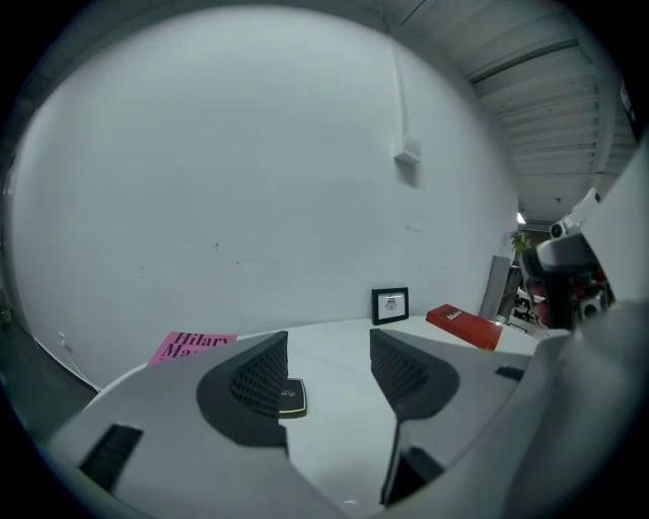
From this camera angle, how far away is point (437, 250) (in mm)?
546

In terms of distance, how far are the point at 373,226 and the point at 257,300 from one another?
387 millimetres

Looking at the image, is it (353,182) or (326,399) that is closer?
(326,399)

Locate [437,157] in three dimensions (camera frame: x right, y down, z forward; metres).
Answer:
(0.452, -0.418, 0.479)

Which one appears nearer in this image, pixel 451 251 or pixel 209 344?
pixel 209 344

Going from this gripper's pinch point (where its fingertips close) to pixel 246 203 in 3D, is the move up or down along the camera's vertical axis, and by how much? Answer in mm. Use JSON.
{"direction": "up", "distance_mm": 187}

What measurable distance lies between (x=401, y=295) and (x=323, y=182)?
1.437ft

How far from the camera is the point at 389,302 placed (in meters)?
0.48

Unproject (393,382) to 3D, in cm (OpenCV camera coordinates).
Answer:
(3.5, 6.5, 6.3)

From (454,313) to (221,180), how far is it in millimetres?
838

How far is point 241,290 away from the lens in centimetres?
35.7

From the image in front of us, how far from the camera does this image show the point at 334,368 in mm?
273

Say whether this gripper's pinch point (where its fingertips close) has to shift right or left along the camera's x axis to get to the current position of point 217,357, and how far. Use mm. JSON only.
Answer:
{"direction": "left", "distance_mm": 55}

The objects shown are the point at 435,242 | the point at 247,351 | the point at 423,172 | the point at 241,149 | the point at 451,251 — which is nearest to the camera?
the point at 247,351

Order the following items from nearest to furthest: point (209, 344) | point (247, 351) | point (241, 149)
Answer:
point (247, 351), point (209, 344), point (241, 149)

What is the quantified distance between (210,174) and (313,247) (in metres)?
0.32

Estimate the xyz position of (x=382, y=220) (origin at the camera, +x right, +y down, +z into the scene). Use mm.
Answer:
(169, -118, 444)

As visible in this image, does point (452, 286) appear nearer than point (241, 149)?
No

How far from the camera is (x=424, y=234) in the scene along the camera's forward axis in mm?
508

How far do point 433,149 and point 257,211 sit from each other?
2.278 feet

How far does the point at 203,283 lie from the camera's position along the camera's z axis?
0.32m

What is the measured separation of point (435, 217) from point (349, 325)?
0.52 metres

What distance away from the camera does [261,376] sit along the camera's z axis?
61mm

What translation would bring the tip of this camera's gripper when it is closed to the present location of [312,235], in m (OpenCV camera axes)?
(-0.045, -0.114, 0.280)

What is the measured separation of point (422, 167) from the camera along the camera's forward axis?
1.513ft

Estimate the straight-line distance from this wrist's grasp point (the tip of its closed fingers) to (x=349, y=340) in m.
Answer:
0.31

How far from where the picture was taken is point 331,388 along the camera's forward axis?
22.5 cm
